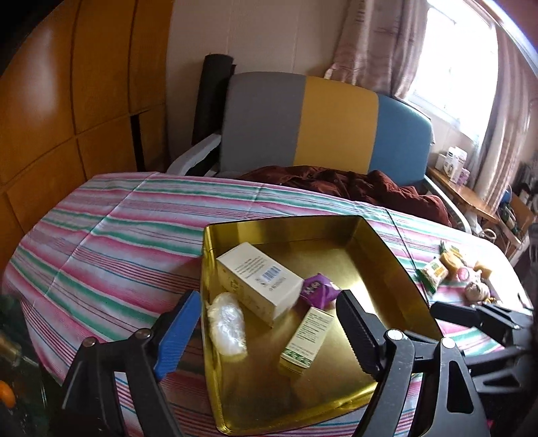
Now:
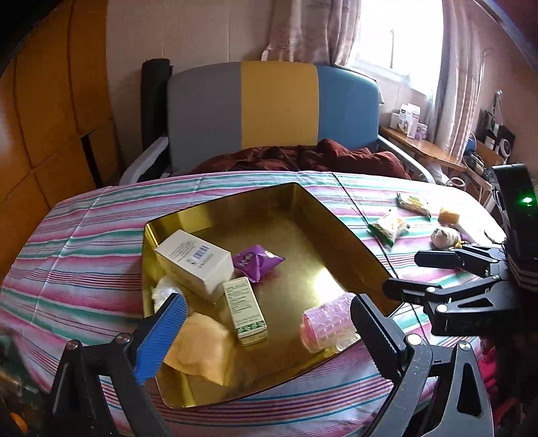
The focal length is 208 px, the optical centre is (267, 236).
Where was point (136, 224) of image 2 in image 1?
[186, 221]
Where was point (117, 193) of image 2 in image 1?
[166, 182]
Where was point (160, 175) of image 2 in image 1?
[206, 172]
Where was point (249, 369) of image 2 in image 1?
[298, 396]
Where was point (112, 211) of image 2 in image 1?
[159, 200]
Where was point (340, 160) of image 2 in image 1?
[389, 195]
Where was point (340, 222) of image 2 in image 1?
[400, 265]
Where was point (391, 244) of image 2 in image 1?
[433, 291]
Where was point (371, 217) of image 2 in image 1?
[418, 262]
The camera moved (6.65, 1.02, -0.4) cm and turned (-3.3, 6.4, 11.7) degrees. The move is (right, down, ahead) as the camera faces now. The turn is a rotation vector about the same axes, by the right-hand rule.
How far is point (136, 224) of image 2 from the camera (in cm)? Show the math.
Match in image 1: (186, 221)
Lens distortion: too large to triangulate
Depth by eye: about 36.6 cm
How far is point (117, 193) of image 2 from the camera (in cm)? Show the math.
Match in image 1: (166, 182)
Lens distortion: too large to triangulate
Depth by eye: about 46.4 cm
